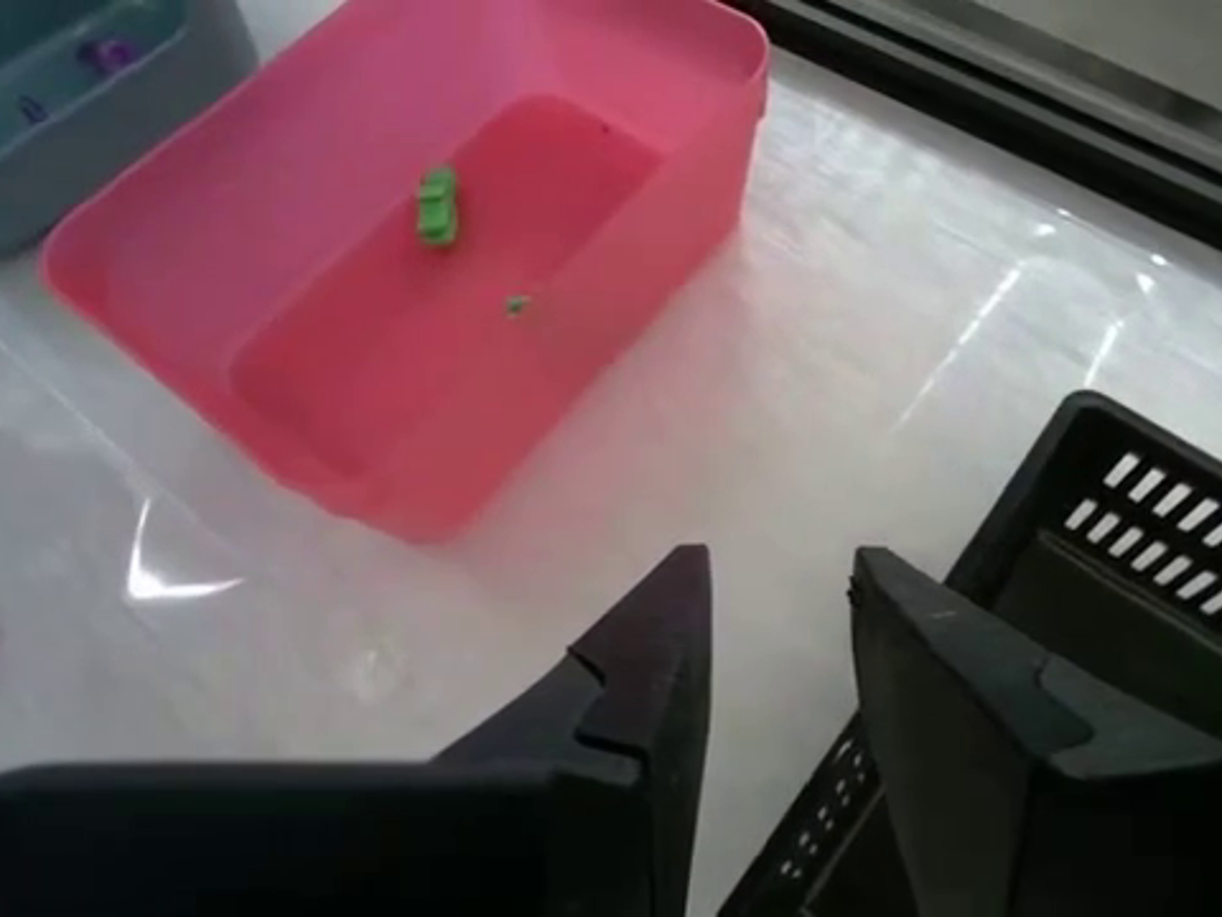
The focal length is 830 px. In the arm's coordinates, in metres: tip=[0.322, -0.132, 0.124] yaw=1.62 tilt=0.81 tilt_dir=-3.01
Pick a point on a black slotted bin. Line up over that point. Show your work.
Black slotted bin: pixel (1220, 607)
Going straight down, the gripper lands at: (800, 730)
Offset right in the image: about 0.114 m
Offset up in the image: about 0.029 m
Image right, in the arm's axes = (cos(yaw), sin(yaw)) = (cos(1.62), sin(1.62)) = (-0.049, 0.999)
Image up, in the arm's axes = (-sin(yaw), cos(yaw)) = (-0.999, -0.049)
Move = offset right * image right + offset up * image up = 0.114 * (-0.049, 0.999) + 0.029 * (-0.999, -0.049) = (-0.035, 0.112) m
Target = tip + move = (0.322, -0.132) + (-0.035, 0.112) = (0.287, -0.020) m
Distance to move = sqrt((-0.035)^2 + 0.112^2) = 0.117 m
Already lined up (within 0.02 m)? 0.117 >= 0.02, so no
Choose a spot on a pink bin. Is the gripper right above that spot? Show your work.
Pink bin: pixel (332, 334)
Going straight down, the gripper lands at: (800, 730)
Offset right in the image: about -0.155 m
Offset up in the image: about 0.129 m
Image right, in the arm's axes = (cos(yaw), sin(yaw)) = (cos(1.62), sin(1.62)) = (-0.049, 0.999)
Image up, in the arm's axes = (-sin(yaw), cos(yaw)) = (-0.999, -0.049)
Move = offset right * image right + offset up * image up = -0.155 * (-0.049, 0.999) + 0.129 * (-0.999, -0.049) = (-0.121, -0.161) m
Target = tip + move = (0.322, -0.132) + (-0.121, -0.161) = (0.201, -0.293) m
Distance to move = sqrt((-0.121)^2 + (-0.161)^2) = 0.201 m
Lined up (within 0.02 m)? 0.201 >= 0.02, so no
